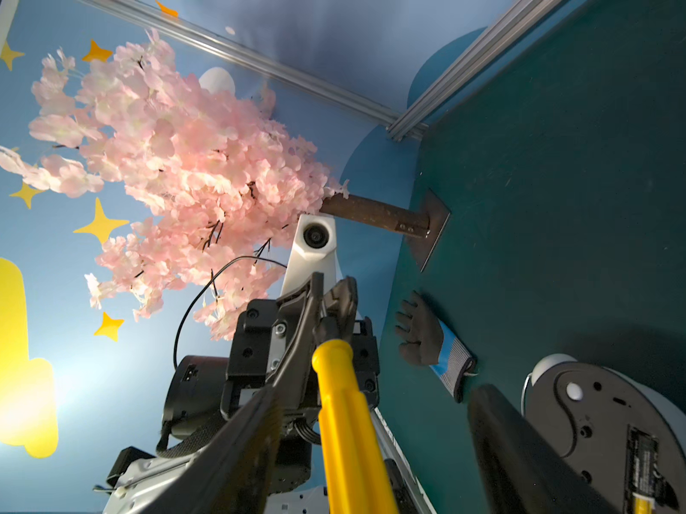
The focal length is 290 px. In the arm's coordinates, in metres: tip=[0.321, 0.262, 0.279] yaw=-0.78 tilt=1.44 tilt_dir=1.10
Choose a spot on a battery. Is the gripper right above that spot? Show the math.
Battery: pixel (641, 463)
Where the gripper would land: (369, 408)
Offset right in the image ~ -0.049 m (as if seen from straight overhead; perspective puts the point's pixel right of the landing spot)
Offset up in the image ~ 0.008 m (as if seen from straight overhead; perspective puts the point's pixel below the landing spot)
Image right, in the arm's axes = (cos(yaw), sin(yaw)) = (cos(-0.78), sin(-0.78)) = (0.711, -0.703)
Image up, in the arm's axes = (-sin(yaw), cos(yaw)) = (0.703, 0.711)
Move = offset right * image right + offset up * image up = -0.049 * (0.711, -0.703) + 0.008 * (0.703, 0.711) = (-0.029, 0.040) m
Target = tip + move = (0.321, 0.262) + (-0.029, 0.040) = (0.292, 0.302) m
Distance to move = sqrt((-0.029)**2 + 0.040**2) = 0.049 m
Lined up (within 0.02 m)? 0.049 >= 0.02, so no
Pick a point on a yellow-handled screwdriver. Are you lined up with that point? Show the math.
Yellow-handled screwdriver: pixel (347, 422)
Where the gripper would land: (369, 408)
Offset right in the image ~ -0.003 m
Offset up in the image ~ -0.004 m
Image right, in the arm's axes = (cos(yaw), sin(yaw)) = (cos(-0.78), sin(-0.78)) = (0.711, -0.703)
Image up, in the arm's axes = (-sin(yaw), cos(yaw)) = (0.703, 0.711)
Move = offset right * image right + offset up * image up = -0.003 * (0.711, -0.703) + (-0.004) * (0.703, 0.711) = (-0.005, -0.001) m
Target = tip + move = (0.321, 0.262) + (-0.005, -0.001) = (0.316, 0.261) m
Distance to move = sqrt((-0.005)**2 + (-0.001)**2) = 0.005 m
Lined up (within 0.02 m)? 0.005 < 0.02, so yes
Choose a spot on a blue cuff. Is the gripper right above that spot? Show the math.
Blue cuff: pixel (448, 350)
Where the gripper would land: (369, 408)
Offset right in the image ~ -0.269 m (as if seen from straight overhead; perspective puts the point's pixel right of the landing spot)
Offset up in the image ~ 0.187 m
Image right, in the arm's axes = (cos(yaw), sin(yaw)) = (cos(-0.78), sin(-0.78)) = (0.711, -0.703)
Image up, in the arm's axes = (-sin(yaw), cos(yaw)) = (0.703, 0.711)
Move = offset right * image right + offset up * image up = -0.269 * (0.711, -0.703) + 0.187 * (0.703, 0.711) = (-0.060, 0.322) m
Target = tip + move = (0.321, 0.262) + (-0.060, 0.322) = (0.261, 0.584) m
Distance to move = sqrt((-0.060)**2 + 0.322**2) = 0.328 m
Lined up (within 0.02 m)? 0.328 >= 0.02, so no
